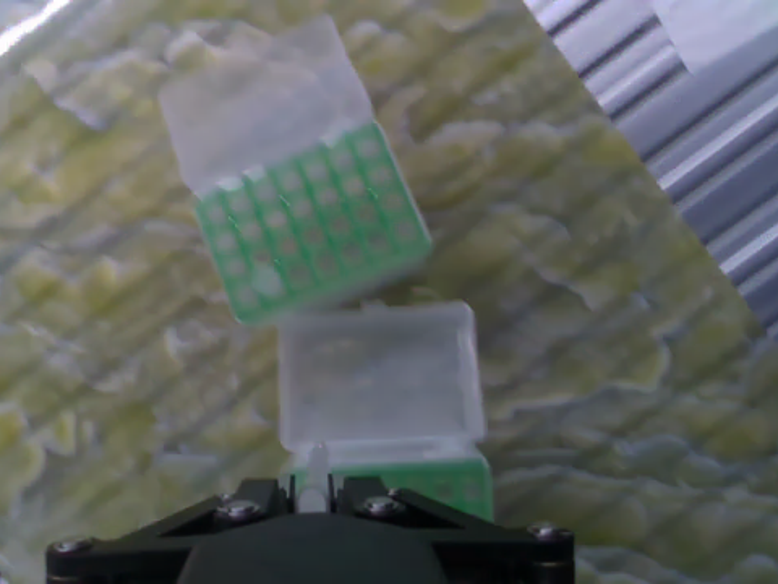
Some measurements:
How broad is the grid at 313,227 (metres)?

Somewhere near 0.124m.

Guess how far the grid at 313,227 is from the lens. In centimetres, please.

It's 43.9cm away.

